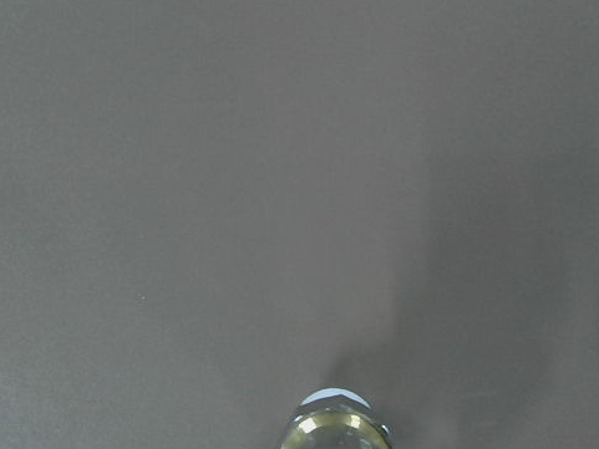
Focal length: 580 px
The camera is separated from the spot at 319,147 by 22.4 cm.
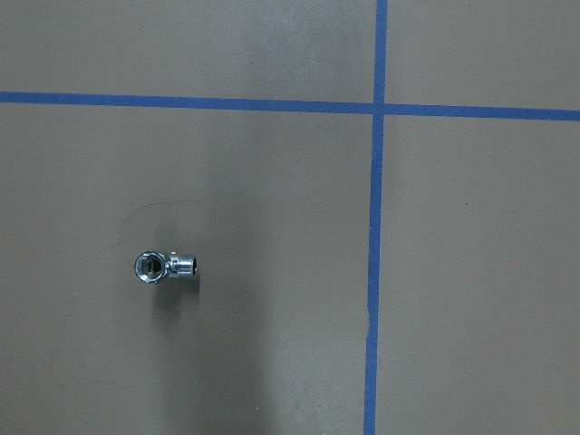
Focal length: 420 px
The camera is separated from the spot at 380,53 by 38.5 cm.
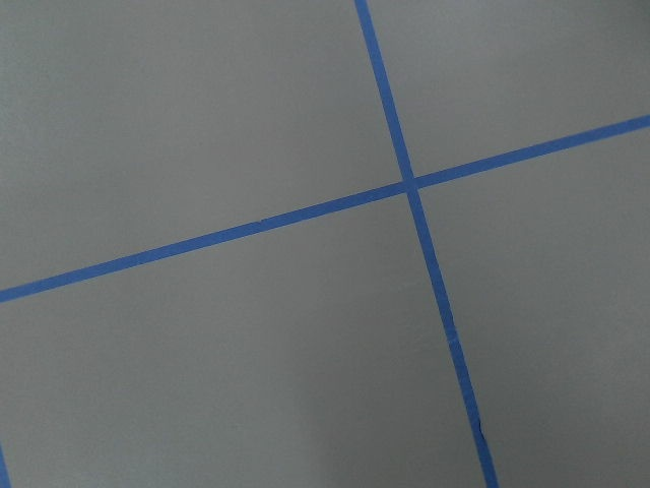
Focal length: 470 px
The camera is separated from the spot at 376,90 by 40.8 cm.
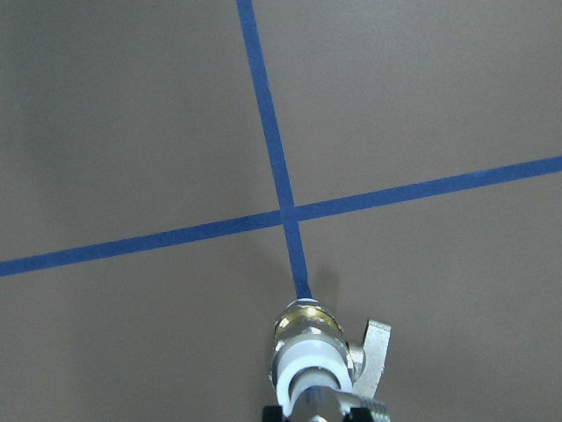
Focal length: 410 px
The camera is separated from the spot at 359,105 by 26.2 cm.
